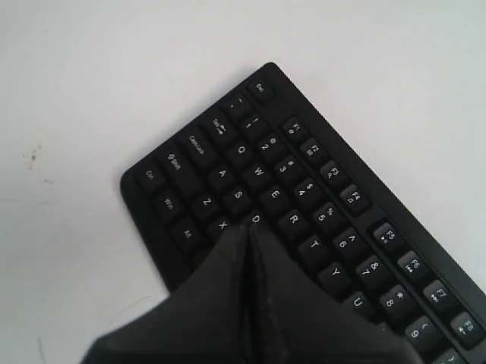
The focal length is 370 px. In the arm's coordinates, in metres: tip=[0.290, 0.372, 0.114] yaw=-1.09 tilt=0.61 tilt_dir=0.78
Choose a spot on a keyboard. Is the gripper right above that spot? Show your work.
Keyboard: pixel (259, 159)
Spot straight below the gripper: (280, 261)
Offset right in the picture ≈ -0.011 m
Offset up in the picture ≈ 0.064 m
Picture right, in the arm's axes = (cos(yaw), sin(yaw)) = (cos(-1.09), sin(-1.09)) = (0.462, -0.887)
Picture up, in the arm's axes = (-sin(yaw), cos(yaw)) = (0.887, 0.462)
Move = offset right × picture right + offset up × picture up = -0.011 × (0.462, -0.887) + 0.064 × (0.887, 0.462) = (0.052, 0.039) m
Target = tip + move = (0.290, 0.372) + (0.052, 0.039) = (0.342, 0.411) m
Distance to move = √(0.052² + 0.039²) = 0.065 m
Lined up (within 0.02 m)? 0.065 ≥ 0.02, so no
